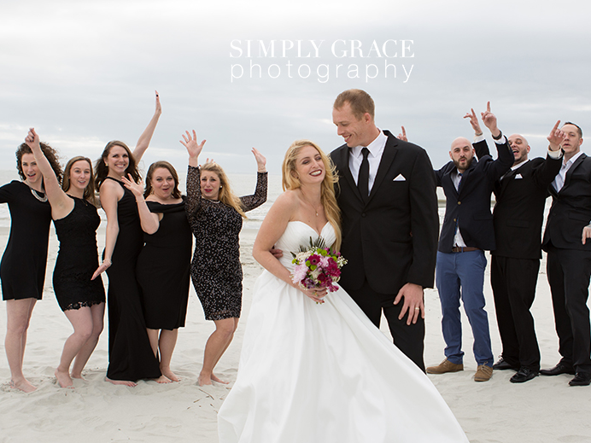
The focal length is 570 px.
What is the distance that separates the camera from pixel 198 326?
8.44m

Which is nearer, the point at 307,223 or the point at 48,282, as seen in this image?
the point at 307,223

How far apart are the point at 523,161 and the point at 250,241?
13.1m

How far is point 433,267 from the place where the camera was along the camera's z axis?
3.84m

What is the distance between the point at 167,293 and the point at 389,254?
2636 millimetres

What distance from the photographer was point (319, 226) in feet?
12.8

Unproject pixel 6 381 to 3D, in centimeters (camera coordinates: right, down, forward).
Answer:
(-277, 154, 585)

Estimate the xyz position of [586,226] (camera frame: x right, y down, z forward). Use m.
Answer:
(2.74, 0.05, 5.21)

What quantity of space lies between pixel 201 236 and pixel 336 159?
199 cm

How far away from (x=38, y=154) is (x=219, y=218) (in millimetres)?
1638

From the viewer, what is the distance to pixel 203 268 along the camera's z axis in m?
5.57

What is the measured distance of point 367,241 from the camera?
12.7 ft

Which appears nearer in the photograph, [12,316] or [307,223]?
[307,223]

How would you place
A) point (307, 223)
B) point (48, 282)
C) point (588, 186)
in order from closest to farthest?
point (307, 223) → point (588, 186) → point (48, 282)

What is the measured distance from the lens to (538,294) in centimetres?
1070

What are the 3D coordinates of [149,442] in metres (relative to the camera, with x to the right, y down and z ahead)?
(-1.08, 1.65, 4.50)

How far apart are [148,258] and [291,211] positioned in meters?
2.32

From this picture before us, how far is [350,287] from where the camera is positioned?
3.97 meters

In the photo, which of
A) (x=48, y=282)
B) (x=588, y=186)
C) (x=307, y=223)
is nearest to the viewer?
(x=307, y=223)

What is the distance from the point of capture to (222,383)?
5.86 meters

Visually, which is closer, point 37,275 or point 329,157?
point 329,157

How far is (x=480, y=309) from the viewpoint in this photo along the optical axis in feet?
18.7

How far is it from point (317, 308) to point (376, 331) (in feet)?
1.34
